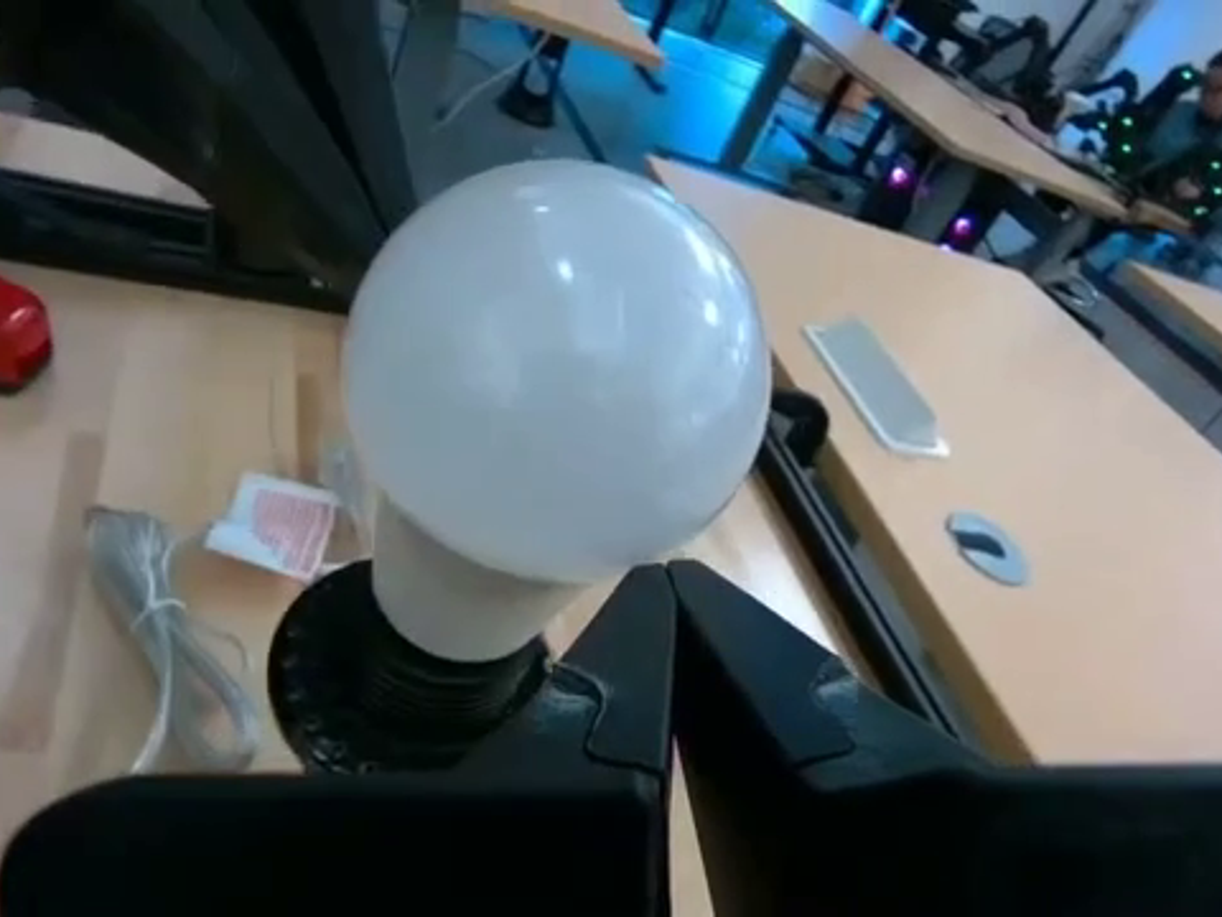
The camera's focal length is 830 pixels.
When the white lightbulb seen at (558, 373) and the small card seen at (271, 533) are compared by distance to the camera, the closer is the white lightbulb.
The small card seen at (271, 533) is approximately 4.9 centimeters in width.
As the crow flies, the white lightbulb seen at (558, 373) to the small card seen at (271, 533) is 35.0 centimeters.
